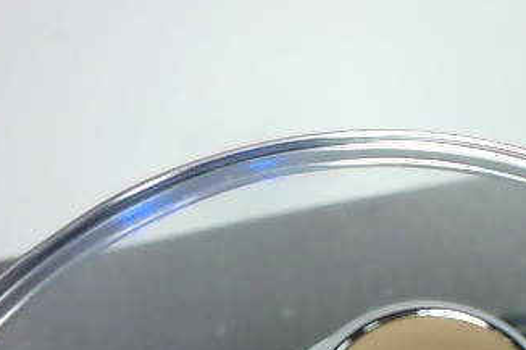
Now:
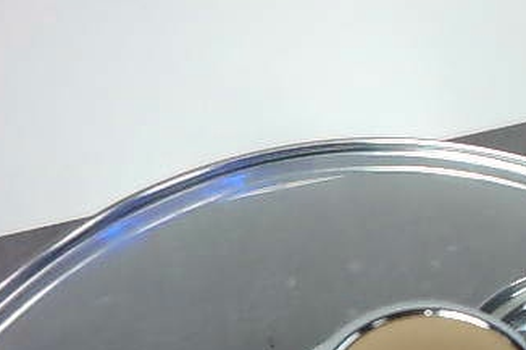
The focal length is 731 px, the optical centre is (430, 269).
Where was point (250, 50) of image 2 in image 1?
[184, 91]
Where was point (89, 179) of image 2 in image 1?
[8, 219]
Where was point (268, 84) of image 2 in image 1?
[202, 125]
